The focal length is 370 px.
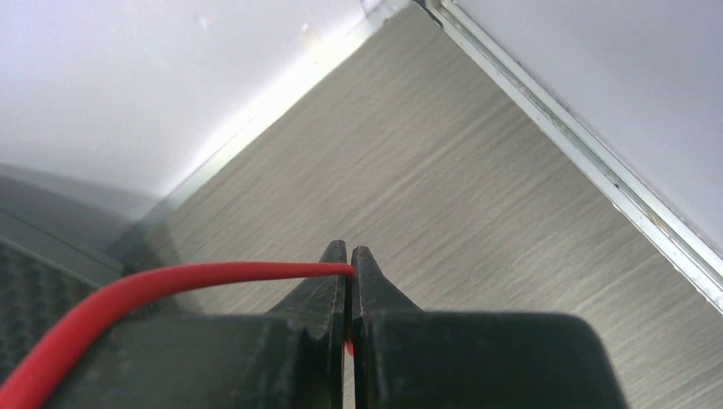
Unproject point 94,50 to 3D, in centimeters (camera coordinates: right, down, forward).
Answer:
(-20.1, -12.1, 27.8)

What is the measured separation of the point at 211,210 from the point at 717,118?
42.9 centimetres

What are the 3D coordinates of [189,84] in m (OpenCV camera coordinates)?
(-0.161, -0.119, 0.352)

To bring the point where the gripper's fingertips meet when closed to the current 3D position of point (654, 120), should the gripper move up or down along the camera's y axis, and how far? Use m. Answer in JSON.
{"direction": "up", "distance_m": 0.075}

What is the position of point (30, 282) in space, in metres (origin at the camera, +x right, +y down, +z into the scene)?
(-0.295, 0.066, 0.329)

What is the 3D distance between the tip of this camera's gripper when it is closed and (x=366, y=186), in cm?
22.3

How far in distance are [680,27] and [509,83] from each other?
0.540ft

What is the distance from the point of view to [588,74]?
0.262m

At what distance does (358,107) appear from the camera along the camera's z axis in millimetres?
383

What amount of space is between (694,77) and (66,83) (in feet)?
1.366

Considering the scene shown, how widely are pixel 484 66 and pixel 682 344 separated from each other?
0.909ft

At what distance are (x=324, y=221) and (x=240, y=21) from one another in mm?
200

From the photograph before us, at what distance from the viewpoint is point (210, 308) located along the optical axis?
0.404 meters

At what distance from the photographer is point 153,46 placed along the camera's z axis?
0.989 feet

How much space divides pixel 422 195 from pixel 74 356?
33.0cm

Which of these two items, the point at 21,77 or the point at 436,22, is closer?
the point at 21,77

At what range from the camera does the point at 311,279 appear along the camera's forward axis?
0.339 feet

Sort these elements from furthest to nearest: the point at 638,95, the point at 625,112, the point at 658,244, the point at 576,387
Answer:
the point at 658,244
the point at 625,112
the point at 638,95
the point at 576,387

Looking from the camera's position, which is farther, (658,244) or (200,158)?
(200,158)

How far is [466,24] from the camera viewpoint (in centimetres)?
36.3

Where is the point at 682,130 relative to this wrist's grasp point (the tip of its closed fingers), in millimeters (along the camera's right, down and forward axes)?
(200, -65, 71)

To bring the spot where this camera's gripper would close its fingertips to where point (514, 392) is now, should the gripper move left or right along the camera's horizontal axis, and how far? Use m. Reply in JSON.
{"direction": "right", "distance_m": 0.016}

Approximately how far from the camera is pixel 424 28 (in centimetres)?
37.4

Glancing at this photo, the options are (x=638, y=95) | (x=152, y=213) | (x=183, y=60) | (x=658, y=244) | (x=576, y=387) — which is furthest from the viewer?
(x=152, y=213)

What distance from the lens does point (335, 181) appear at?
38.0 centimetres

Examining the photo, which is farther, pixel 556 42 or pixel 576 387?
pixel 556 42

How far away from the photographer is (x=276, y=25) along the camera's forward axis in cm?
35.3
